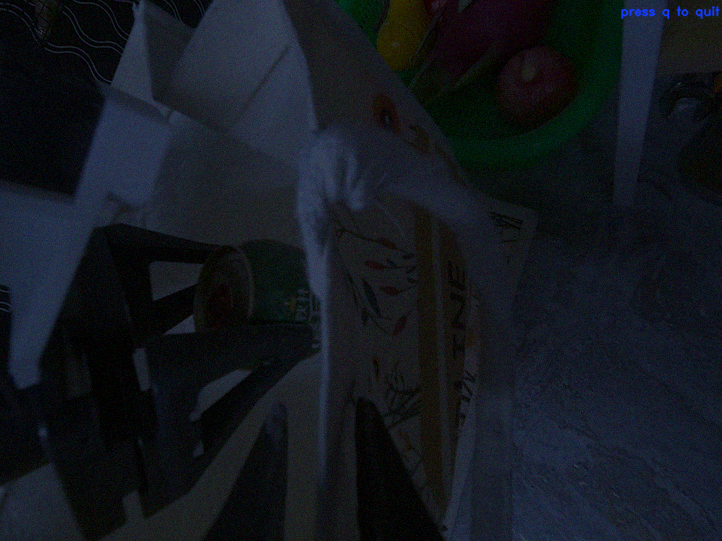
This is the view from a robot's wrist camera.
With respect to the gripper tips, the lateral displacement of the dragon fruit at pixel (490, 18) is 148 millimeters right.
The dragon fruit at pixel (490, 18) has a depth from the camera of 301 millimeters.
